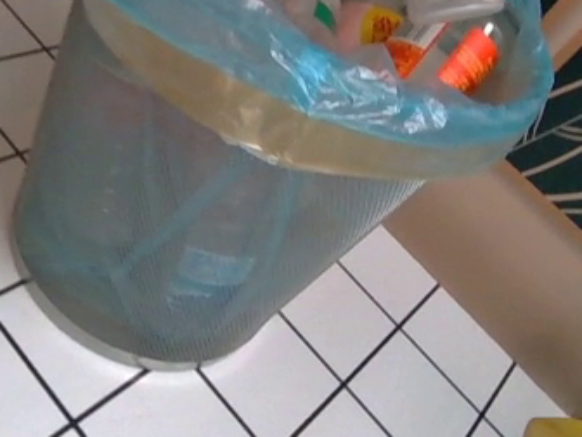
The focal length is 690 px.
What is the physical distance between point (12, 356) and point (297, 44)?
28.8 cm

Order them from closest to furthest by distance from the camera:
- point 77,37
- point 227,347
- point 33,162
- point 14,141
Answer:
point 77,37
point 33,162
point 227,347
point 14,141

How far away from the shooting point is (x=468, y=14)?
30.5 centimetres

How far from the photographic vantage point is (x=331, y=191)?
13.06 inches

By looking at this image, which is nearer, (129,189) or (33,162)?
(129,189)

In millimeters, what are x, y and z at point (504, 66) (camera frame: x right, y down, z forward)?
(115, -83, 385)

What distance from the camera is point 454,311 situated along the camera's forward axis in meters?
0.687

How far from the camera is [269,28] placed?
255 mm

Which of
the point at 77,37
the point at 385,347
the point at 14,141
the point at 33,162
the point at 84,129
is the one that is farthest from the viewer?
the point at 385,347

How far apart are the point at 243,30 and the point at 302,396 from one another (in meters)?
0.340

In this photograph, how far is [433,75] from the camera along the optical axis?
375 mm

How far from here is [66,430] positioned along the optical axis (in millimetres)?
412

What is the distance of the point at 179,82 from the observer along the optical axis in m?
0.270

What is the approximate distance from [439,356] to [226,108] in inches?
17.09

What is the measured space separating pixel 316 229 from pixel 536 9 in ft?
0.600

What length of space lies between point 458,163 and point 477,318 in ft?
1.609

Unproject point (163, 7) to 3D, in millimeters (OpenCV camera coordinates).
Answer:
(-50, -83, 265)

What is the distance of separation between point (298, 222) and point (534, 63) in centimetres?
15.1

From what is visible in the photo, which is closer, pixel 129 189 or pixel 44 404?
pixel 129 189

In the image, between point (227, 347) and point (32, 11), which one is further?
point (32, 11)

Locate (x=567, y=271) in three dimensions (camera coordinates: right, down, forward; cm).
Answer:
(26.5, 5.1, 69.8)

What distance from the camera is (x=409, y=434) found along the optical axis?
22.01 inches

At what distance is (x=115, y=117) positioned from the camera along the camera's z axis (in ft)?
1.119
